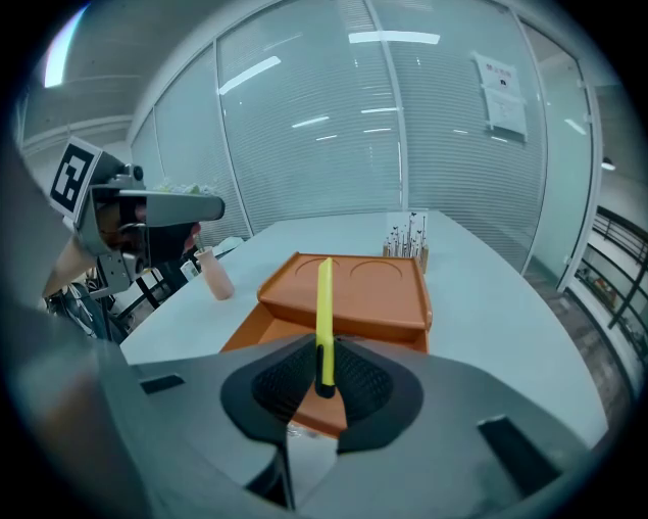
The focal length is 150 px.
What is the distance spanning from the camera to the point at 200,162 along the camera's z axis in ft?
3.19

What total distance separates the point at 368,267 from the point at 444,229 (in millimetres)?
483

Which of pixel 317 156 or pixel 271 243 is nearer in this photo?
pixel 271 243

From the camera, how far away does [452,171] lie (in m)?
0.62

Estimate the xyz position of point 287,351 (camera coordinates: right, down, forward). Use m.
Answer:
(-0.020, 0.052, 0.077)

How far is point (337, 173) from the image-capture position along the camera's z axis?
0.81 metres

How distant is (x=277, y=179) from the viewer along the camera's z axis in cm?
91.1

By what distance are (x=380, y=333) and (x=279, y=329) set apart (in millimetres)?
167

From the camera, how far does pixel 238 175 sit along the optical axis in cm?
96.0

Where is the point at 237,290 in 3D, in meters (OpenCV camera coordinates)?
(-0.240, 0.087, 0.389)

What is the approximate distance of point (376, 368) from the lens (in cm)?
6.3

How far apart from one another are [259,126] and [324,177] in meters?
0.56

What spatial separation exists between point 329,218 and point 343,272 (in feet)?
2.22

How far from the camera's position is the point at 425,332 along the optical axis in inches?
5.66

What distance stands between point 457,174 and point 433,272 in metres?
0.75

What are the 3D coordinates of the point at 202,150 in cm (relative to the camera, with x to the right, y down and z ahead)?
(-100.6, -89.8, 91.1)

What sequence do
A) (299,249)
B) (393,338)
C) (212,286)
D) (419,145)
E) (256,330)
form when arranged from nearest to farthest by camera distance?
1. (393,338)
2. (256,330)
3. (212,286)
4. (299,249)
5. (419,145)

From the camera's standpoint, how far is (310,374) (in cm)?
9.6

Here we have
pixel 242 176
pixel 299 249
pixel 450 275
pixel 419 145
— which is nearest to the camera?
pixel 450 275

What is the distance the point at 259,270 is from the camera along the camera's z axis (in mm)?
468

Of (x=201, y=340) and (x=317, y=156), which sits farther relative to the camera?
(x=317, y=156)

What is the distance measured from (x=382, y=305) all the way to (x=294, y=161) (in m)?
0.95
